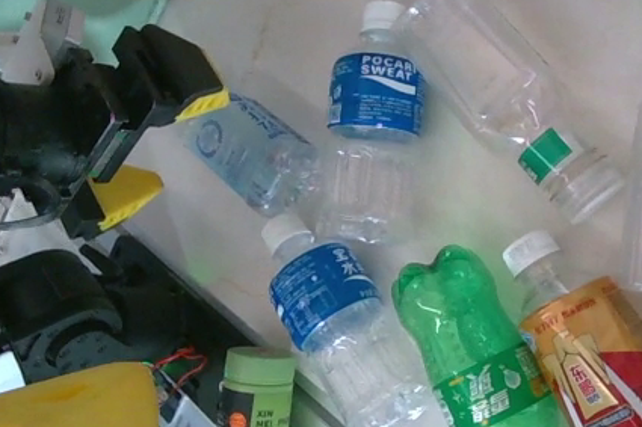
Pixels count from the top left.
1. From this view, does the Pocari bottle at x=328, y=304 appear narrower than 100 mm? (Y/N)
Y
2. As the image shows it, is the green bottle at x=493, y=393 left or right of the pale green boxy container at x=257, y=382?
Right
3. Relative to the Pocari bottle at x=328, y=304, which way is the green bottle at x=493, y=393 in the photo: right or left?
Right
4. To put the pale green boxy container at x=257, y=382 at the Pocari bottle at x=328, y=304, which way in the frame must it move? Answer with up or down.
Up
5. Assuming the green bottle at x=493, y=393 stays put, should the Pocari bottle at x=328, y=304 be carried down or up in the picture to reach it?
Down
